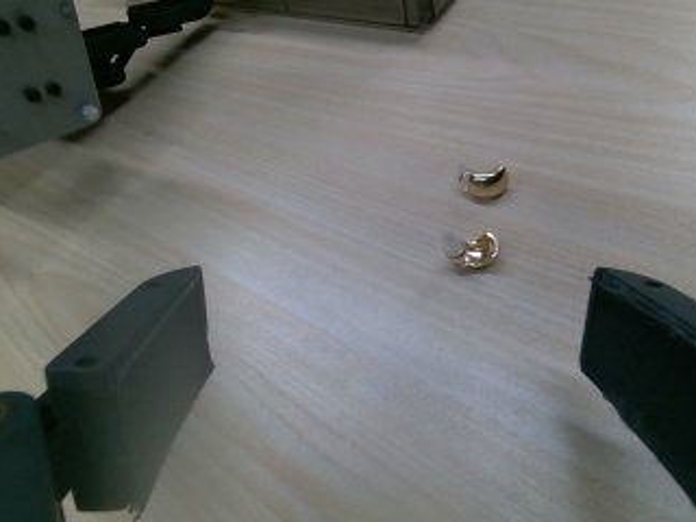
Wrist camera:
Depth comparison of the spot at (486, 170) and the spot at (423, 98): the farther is the spot at (423, 98).
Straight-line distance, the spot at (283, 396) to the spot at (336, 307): 30 millimeters.
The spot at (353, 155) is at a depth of 180 millimeters.
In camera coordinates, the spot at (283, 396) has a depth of 132 millimeters.
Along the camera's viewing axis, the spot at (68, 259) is 186 millimeters out.
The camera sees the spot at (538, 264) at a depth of 136 millimeters.
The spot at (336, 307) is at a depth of 144 millimeters.
